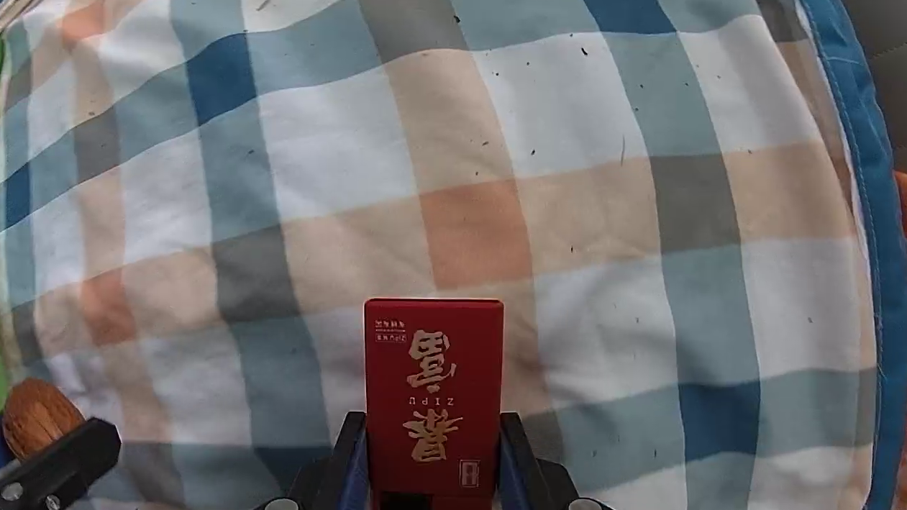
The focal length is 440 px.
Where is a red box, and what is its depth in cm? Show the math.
Location: (432, 353)
Edges: (367, 421), (498, 421)
Apparent span = 498 − 367 = 131 px
Actual span ≈ 3.3 cm
Distance from the camera = focal length × actual span ÷ apparent span = 440 × 3.3 ÷ 131 = 11.1 cm
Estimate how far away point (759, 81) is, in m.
0.101
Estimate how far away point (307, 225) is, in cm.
13.0
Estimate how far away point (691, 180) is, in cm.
11.4
